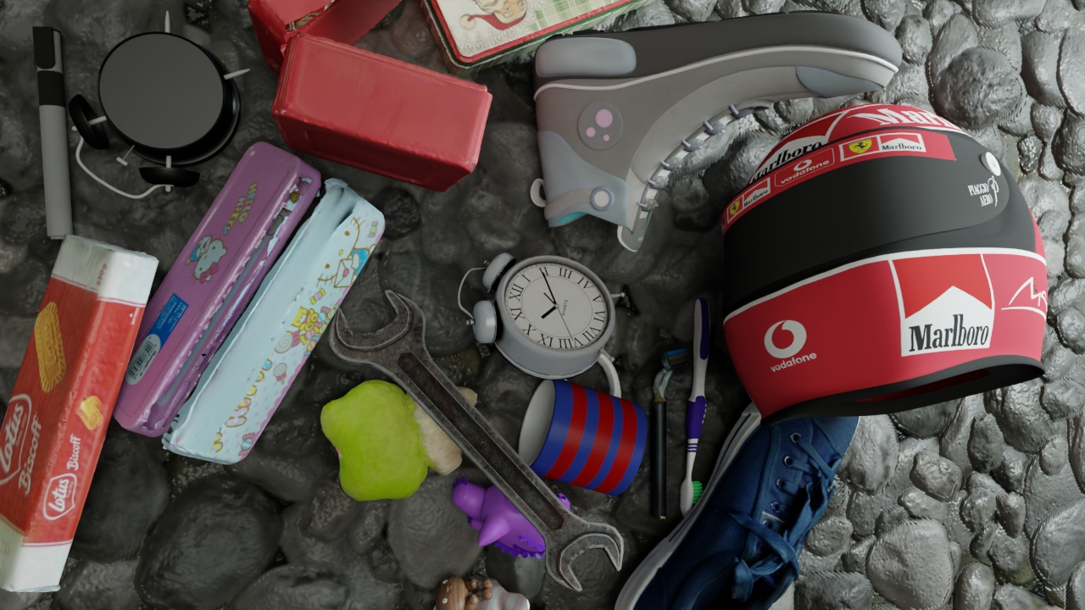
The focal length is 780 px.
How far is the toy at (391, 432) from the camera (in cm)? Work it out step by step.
Edges: (352, 388), (415, 492)
Real size across the line of sight ≈ 9.1 cm
Size in the image = √((415 − 352)² + (492 − 388)²) = 122 px
Depth = focal length × real size / size in the image = 780 × 9.1 / 122 = 58.2 cm
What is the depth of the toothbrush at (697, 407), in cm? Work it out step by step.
Edges: (704, 298), (687, 513)
Real size across the line of sight ≈ 18.3 cm
Size in the image = √((704 − 687)² + (513 − 298)²) = 216 px
Depth = focal length × real size / size in the image = 780 × 18.3 / 216 = 66.1 cm
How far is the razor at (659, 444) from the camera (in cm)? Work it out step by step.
Edges: (672, 349), (651, 514)
Real size across the line of sight ≈ 13.9 cm
Size in the image = √((672 − 651)² + (514 − 349)²) = 166 px
Depth = focal length × real size / size in the image = 780 × 13.9 / 166 = 65.3 cm
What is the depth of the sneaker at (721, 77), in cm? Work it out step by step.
Edges: (533, 101), (901, 61)
Real size across the line of sight ≈ 26.5 cm
Size in the image = √((901 − 533)² + (101 − 61)²) = 370 px
Depth = focal length × real size / size in the image = 780 × 26.5 / 370 = 55.9 cm
